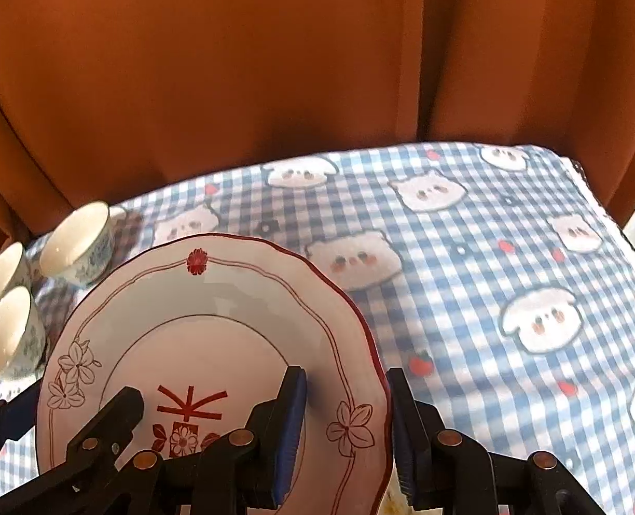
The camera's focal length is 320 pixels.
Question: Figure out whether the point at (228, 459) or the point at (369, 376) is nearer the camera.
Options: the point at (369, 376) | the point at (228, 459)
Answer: the point at (228, 459)

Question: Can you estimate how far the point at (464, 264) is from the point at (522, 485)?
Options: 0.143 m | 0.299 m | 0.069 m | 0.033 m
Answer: 0.299 m

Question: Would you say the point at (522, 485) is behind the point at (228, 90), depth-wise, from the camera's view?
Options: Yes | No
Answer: No

